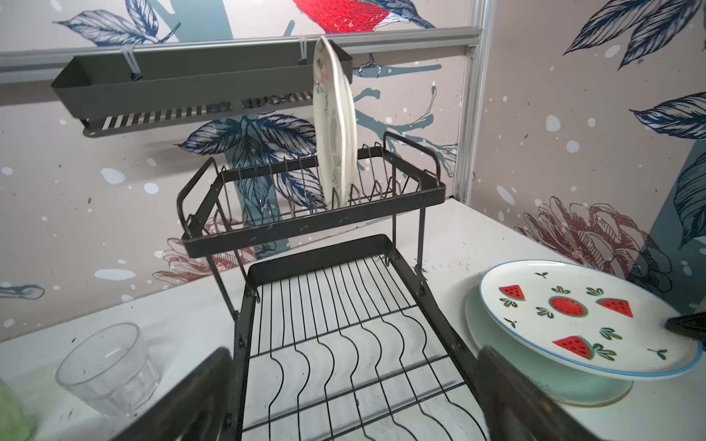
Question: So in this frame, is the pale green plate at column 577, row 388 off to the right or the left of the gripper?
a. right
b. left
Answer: a.

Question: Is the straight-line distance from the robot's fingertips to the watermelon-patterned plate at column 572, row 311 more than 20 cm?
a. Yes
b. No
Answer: a.

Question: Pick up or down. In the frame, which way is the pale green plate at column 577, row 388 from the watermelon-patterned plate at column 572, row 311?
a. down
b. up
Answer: a.

